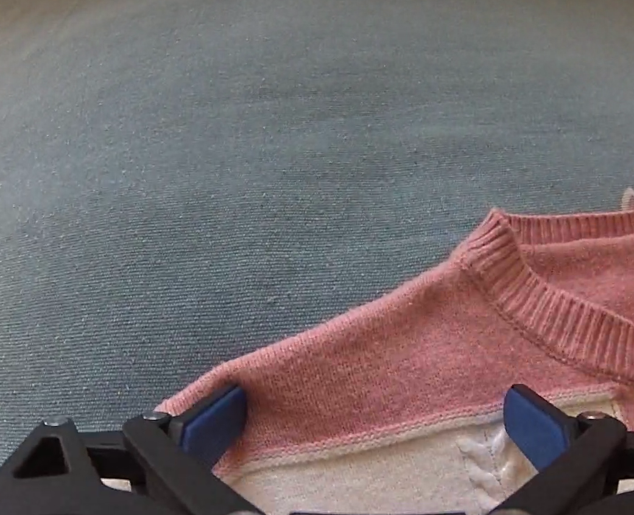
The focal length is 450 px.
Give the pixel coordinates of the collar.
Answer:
(625, 333)

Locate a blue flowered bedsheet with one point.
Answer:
(259, 115)

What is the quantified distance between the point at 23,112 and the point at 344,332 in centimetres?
27.1

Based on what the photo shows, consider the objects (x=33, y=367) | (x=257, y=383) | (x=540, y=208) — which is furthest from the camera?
(x=540, y=208)

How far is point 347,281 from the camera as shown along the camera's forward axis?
182mm

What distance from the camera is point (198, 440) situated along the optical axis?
0.112 meters

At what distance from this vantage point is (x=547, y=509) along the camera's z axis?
5.6 centimetres

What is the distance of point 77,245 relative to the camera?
0.640ft

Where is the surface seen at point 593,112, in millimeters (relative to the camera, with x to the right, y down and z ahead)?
(172, -96, 241)

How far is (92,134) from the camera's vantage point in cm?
23.6

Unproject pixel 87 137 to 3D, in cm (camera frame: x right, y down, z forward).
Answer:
(-13.5, -7.0, 23.4)

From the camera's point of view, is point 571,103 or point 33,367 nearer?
point 33,367

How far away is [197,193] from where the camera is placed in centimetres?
20.8

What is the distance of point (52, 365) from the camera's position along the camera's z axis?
0.541ft

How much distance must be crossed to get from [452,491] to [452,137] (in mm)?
173

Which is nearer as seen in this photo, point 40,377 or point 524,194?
point 40,377

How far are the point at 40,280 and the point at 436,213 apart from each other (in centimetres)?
18.8

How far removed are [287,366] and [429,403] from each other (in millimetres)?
49

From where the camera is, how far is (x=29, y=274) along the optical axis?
188 mm
